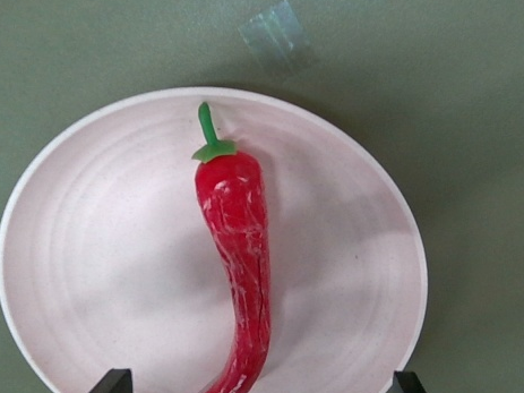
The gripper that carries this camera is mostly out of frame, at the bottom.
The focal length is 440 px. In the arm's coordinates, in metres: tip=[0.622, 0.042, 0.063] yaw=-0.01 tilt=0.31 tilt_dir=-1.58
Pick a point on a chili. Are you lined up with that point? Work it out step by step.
Chili: pixel (235, 276)
Where the gripper would land: (269, 314)
Error right in the image ~ -0.013 m
Error up in the image ~ 0.023 m
Image right, in the arm's axes = (cos(yaw), sin(yaw)) = (cos(-0.01), sin(-0.01)) = (1.000, -0.010)
Image up, in the arm's axes = (-sin(yaw), cos(yaw)) = (0.010, 1.000)
Move = error right * image right + error up * image up = -0.013 * (1.000, -0.010) + 0.023 * (0.010, 1.000) = (-0.013, 0.023) m
Target = tip + move = (0.622, 0.042) + (-0.013, 0.023) = (0.609, 0.065) m
Length of the move = sqrt((-0.013)**2 + 0.023**2) = 0.026 m
Lined up (within 0.02 m)? 0.026 >= 0.02, so no
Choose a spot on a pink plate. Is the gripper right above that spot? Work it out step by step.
Pink plate: pixel (97, 266)
Where the gripper would land: (269, 314)
Error right in the image ~ -0.084 m
Error up in the image ~ 0.017 m
Image right, in the arm's axes = (cos(yaw), sin(yaw)) = (cos(-0.01), sin(-0.01)) = (1.000, -0.010)
Image up, in the arm's axes = (-sin(yaw), cos(yaw)) = (0.010, 1.000)
Move = error right * image right + error up * image up = -0.084 * (1.000, -0.010) + 0.017 * (0.010, 1.000) = (-0.084, 0.018) m
Target = tip + move = (0.622, 0.042) + (-0.084, 0.018) = (0.538, 0.060) m
Length of the move = sqrt((-0.084)**2 + 0.018**2) = 0.086 m
Lined up (within 0.02 m)? 0.086 >= 0.02, so no
